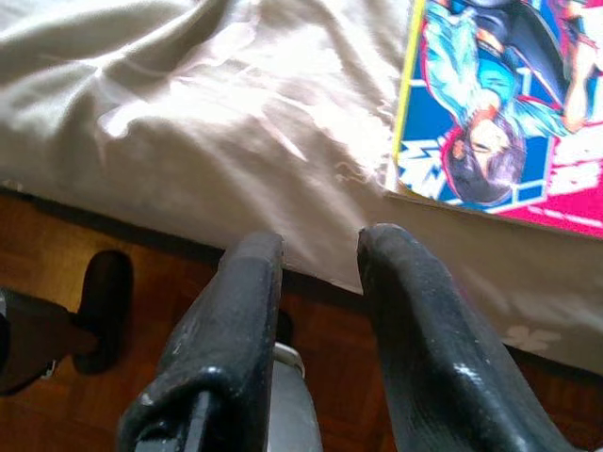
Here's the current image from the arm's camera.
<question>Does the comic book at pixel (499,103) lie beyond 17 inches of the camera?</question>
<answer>No</answer>
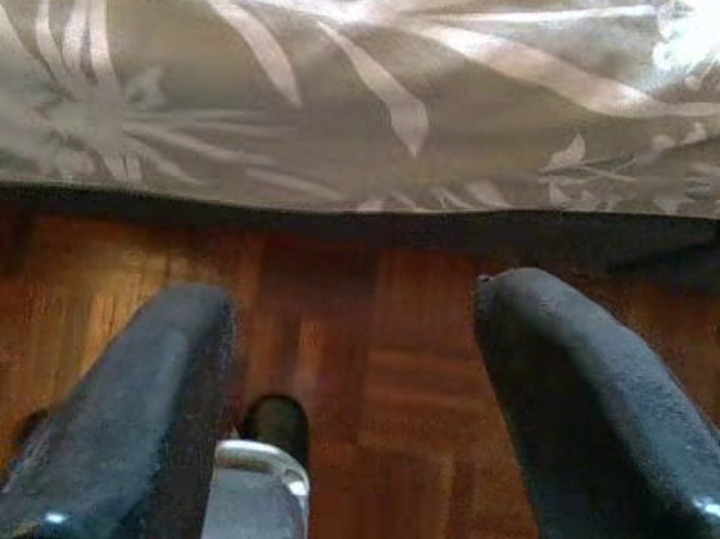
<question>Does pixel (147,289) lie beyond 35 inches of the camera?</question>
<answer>No</answer>
